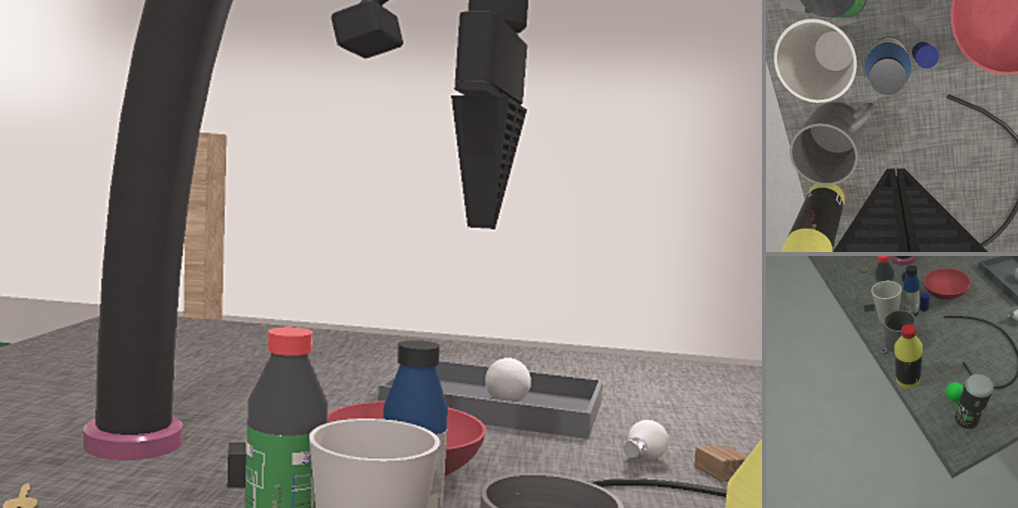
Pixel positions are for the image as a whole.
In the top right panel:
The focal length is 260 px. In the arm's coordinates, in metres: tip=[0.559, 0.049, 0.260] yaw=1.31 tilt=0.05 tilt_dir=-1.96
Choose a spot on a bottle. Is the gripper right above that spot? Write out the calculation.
Bottle: at (887, 67)
Where the gripper would land: (891, 82)
Error right in the picture ≈ -0.005 m
Error up in the picture ≈ 0.047 m
Picture right, in the arm's axes = (cos(yaw), sin(yaw)) = (cos(1.31), sin(1.31)) = (0.258, 0.966)
Picture up, in the arm's axes = (-sin(yaw), cos(yaw)) = (-0.966, 0.258)
Move = error right · picture right + error up · picture up = -0.005 · (0.258, 0.966) + 0.047 · (-0.966, 0.258) = (-0.047, 0.007) m
Target = tip + move = (0.559, 0.049) + (-0.047, 0.007) = (0.512, 0.056) m
Length of the move = √((-0.047)² + 0.007²) = 0.048 m
Lined up (within 0.02 m)? 0.048 ≥ 0.02, so no
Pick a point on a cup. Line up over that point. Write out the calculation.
Cup: at (815, 60)
Where the gripper would land: (891, 82)
Error right in the picture ≈ -0.103 m
Error up in the picture ≈ 0.032 m
Picture right, in the arm's axes = (cos(yaw), sin(yaw)) = (cos(1.31), sin(1.31)) = (0.258, 0.966)
Picture up, in the arm's axes = (-sin(yaw), cos(yaw)) = (-0.966, 0.258)
Move = error right · picture right + error up · picture up = -0.103 · (0.258, 0.966) + 0.032 · (-0.966, 0.258) = (-0.057, -0.091) m
Target = tip + move = (0.559, 0.049) + (-0.057, -0.091) = (0.502, -0.042) m
Length of the move = √((-0.057)² + (-0.091)²) = 0.107 m
Lined up before the move (within 0.02 m)? 0.107 ≥ 0.02, so no
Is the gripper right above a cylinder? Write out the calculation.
Cylinder: at (925, 55)
Where the gripper would land: (891, 82)
Error right in the picture ≈ 0.039 m
Error up in the picture ≈ 0.044 m
Picture right, in the arm's axes = (cos(yaw), sin(yaw)) = (cos(1.31), sin(1.31)) = (0.258, 0.966)
Picture up, in the arm's axes = (-sin(yaw), cos(yaw)) = (-0.966, 0.258)
Move = error right · picture right + error up · picture up = 0.039 · (0.258, 0.966) + 0.044 · (-0.966, 0.258) = (-0.032, 0.049) m
Target = tip + move = (0.559, 0.049) + (-0.032, 0.049) = (0.527, 0.098) m
Length of the move = √((-0.032)² + 0.049²) = 0.059 m
Lined up (within 0.02 m)? 0.059 ≥ 0.02, so no
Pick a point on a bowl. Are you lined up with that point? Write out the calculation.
Bowl: at (1015, 9)
Where the gripper would land: (891, 82)
Error right in the picture ≈ 0.152 m
Error up in the picture ≈ 0.093 m
Picture right, in the arm's axes = (cos(yaw), sin(yaw)) = (cos(1.31), sin(1.31)) = (0.258, 0.966)
Picture up, in the arm's axes = (-sin(yaw), cos(yaw)) = (-0.966, 0.258)
Move = error right · picture right + error up · picture up = 0.152 · (0.258, 0.966) + 0.093 · (-0.966, 0.258) = (-0.051, 0.171) m
Target = tip + move = (0.559, 0.049) + (-0.051, 0.171) = (0.508, 0.220) m
Length of the move = √((-0.051)² + 0.171²) = 0.178 m
Lined up (within 0.02 m)? 0.178 ≥ 0.02, so no
